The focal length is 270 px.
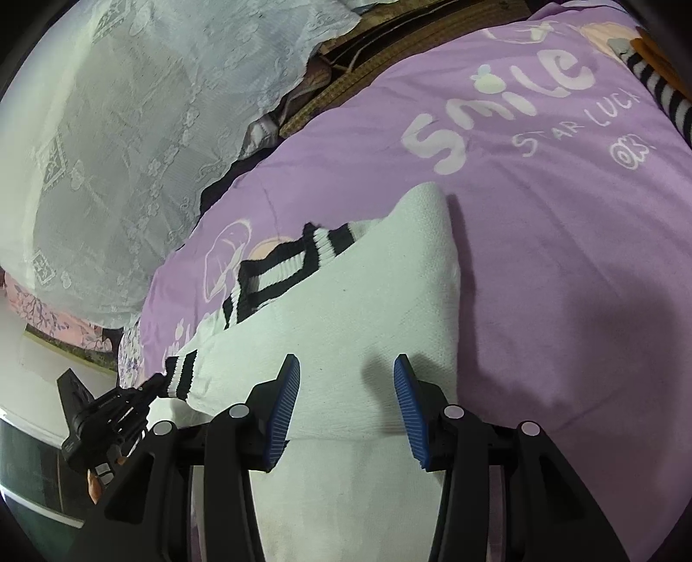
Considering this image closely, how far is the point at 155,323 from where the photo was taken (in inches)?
22.08

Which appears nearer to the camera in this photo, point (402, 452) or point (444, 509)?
point (444, 509)

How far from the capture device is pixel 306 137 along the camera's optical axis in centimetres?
32.3

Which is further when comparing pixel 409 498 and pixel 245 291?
pixel 245 291

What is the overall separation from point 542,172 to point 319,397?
21.8cm

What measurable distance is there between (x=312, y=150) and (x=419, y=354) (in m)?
0.293

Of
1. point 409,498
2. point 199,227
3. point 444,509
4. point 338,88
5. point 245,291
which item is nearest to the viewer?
point 444,509

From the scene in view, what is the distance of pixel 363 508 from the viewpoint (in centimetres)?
12.1

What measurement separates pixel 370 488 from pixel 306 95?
2.030 ft

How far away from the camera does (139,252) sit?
0.628 metres

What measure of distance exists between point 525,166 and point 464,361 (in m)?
0.141

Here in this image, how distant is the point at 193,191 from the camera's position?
0.562 m

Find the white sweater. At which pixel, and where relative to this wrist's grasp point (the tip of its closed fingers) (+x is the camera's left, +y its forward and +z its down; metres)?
(367,311), offset (-0.012, 0.042, -0.025)

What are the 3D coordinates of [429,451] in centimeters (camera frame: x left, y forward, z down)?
(-2.4, 6.6, 4.6)

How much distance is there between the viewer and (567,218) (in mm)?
115

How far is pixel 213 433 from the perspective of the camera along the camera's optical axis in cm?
6.5

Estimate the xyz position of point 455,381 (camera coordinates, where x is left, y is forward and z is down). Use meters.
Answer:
(-0.053, 0.120, 0.044)

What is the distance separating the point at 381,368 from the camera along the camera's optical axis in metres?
0.151
